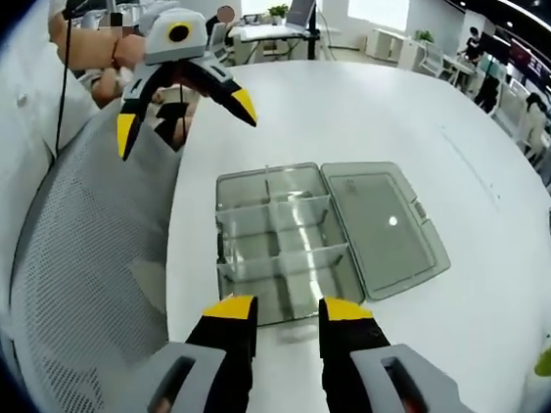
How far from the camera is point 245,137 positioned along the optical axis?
0.35 metres

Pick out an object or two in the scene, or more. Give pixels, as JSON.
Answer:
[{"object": "clear grey open-lidded plastic box", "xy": [266, 173]}]

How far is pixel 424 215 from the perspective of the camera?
0.660 feet

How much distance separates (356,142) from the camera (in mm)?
327

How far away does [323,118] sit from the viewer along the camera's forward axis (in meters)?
0.37

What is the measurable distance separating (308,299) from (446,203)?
26.2 cm

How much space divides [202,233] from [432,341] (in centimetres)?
30.0

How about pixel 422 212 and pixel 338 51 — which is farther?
pixel 338 51

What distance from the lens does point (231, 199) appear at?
9.69 inches

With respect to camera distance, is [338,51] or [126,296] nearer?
[126,296]

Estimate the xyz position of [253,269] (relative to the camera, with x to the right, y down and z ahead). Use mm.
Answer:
(-20, 57, 182)

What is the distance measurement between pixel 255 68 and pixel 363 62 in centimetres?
377.5

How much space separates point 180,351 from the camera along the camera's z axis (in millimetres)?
54

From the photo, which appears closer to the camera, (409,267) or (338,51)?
(409,267)

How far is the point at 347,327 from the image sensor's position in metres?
0.07

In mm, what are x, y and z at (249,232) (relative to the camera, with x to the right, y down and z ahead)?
(-30, 30, 235)

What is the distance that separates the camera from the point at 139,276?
200mm

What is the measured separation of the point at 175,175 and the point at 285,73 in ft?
1.52
